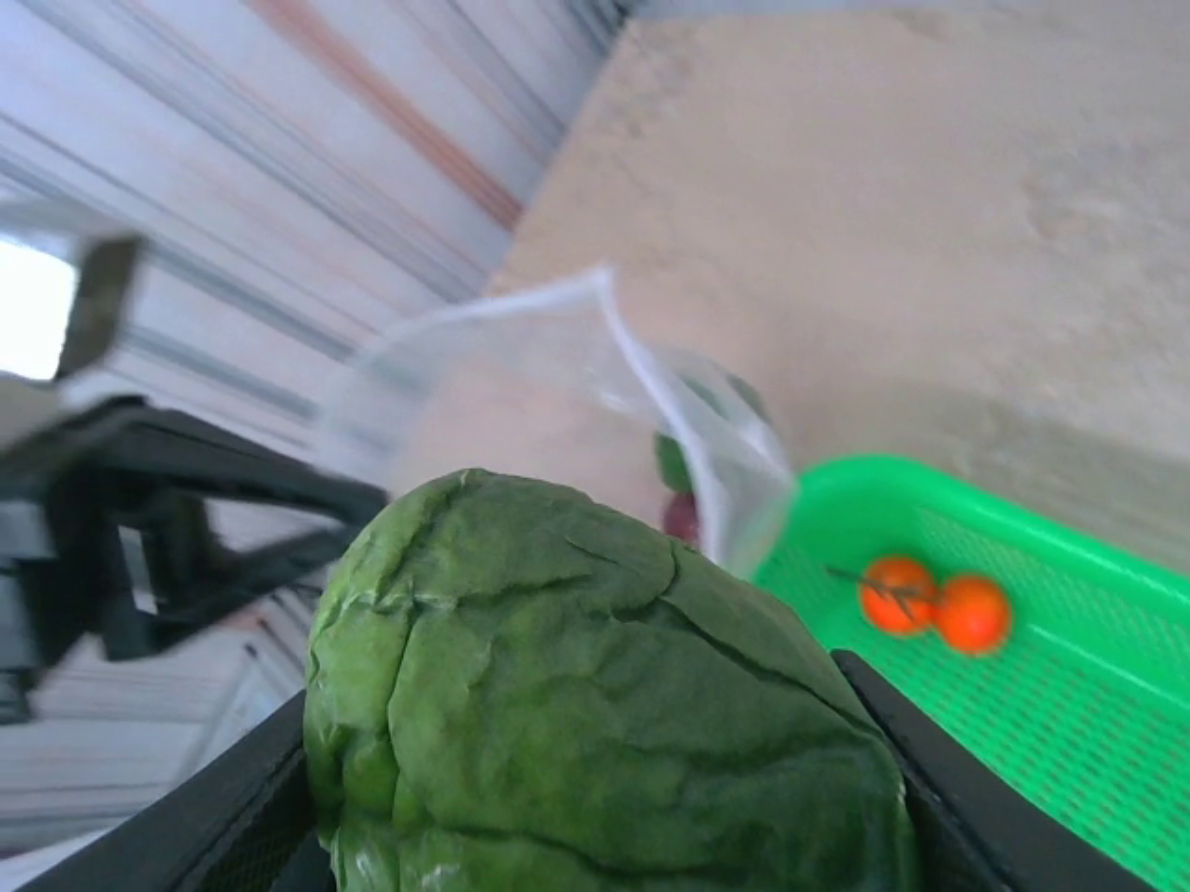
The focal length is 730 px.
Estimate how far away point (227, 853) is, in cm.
6.3
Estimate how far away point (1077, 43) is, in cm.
50.0
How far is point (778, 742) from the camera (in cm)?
7.8
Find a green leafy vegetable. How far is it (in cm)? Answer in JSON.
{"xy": [595, 688], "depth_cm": 7.9}
